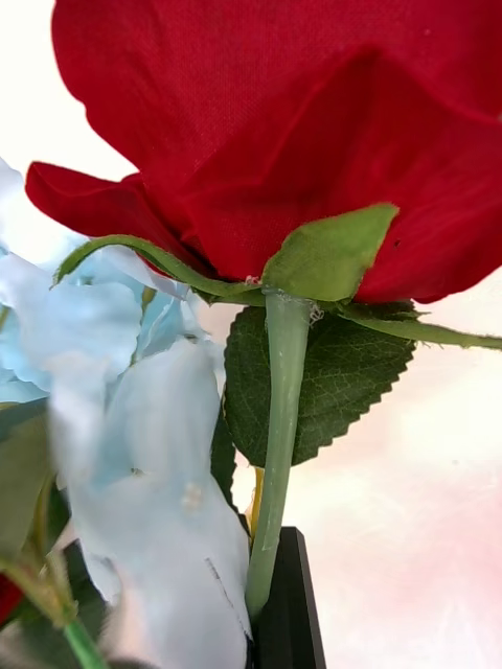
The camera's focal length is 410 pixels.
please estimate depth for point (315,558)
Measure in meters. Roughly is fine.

About 0.19 meters

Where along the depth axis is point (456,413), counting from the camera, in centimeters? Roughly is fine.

About 17 centimeters

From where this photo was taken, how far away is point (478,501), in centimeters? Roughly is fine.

About 18 centimeters

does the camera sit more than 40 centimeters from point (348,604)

No

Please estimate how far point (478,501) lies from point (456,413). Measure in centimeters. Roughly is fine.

About 4 centimeters

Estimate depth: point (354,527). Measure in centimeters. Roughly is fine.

About 19 centimeters

